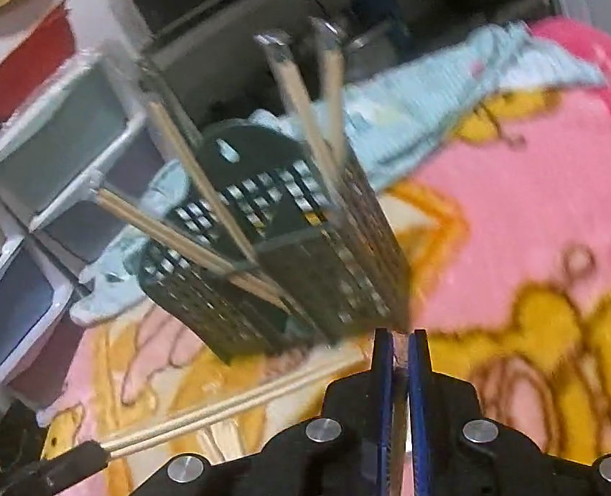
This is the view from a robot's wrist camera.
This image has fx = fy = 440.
[request] What depth does the camera see pixel [326, 131] at?
[reply] About 0.277 m.
[request] how far away is pixel [295, 13] from the camera in this shot
[reply] 1.178 m from the camera.
[request] What is the Euclidean distance between pixel [483, 176] and pixel [476, 74]?
[reply] ~0.188 m
[request] Which is nearer to us in this shot, pixel [483, 176] or pixel [111, 91]?
[reply] Pixel [483, 176], I think.
[request] How far is pixel [49, 174] from where the picture was taken?
[reply] About 0.767 m from the camera.
[request] how far away is pixel [240, 387] from the camera in this shot
[reply] It's about 0.350 m away.
